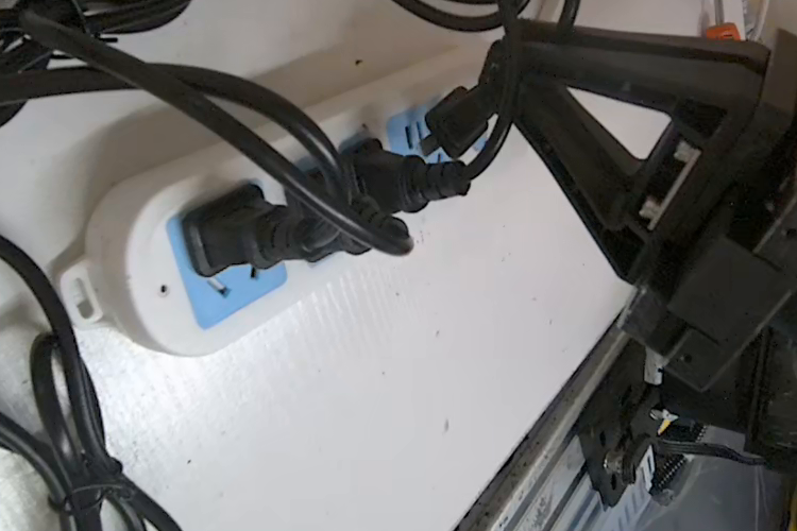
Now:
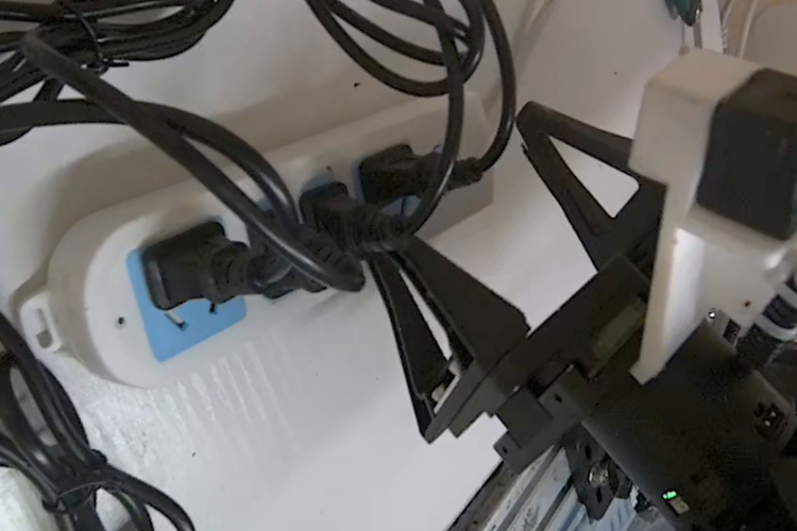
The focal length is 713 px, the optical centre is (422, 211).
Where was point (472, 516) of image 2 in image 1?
[484, 508]
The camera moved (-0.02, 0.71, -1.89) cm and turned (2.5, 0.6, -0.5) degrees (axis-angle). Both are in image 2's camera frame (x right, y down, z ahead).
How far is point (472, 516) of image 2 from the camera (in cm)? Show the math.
Same point in image 1: (484, 508)
Lens distortion: small, but non-square pixels can throw off triangulation
Estimated depth ≈ 39.0 cm
